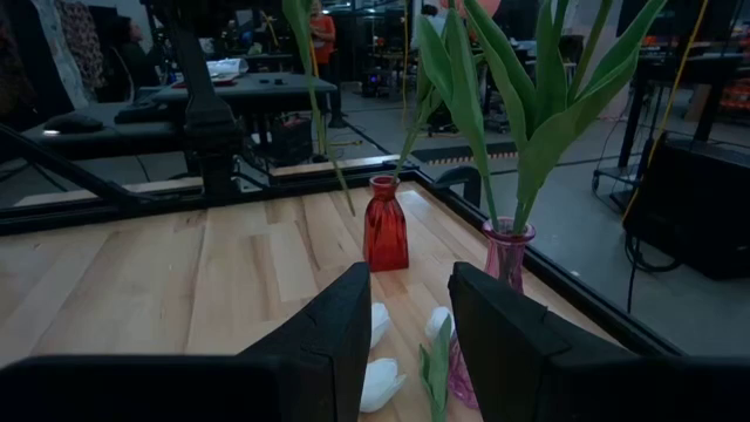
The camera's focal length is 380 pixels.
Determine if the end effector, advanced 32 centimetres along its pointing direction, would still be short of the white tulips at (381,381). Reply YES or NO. NO.
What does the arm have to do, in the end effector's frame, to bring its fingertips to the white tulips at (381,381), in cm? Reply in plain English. Using the gripper's own axes, the move from the fingertips to the white tulips at (381,381) is 0.8 centimetres left, 16.6 centimetres down and 13.0 centimetres forward.
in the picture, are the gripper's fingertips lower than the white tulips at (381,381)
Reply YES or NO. NO.
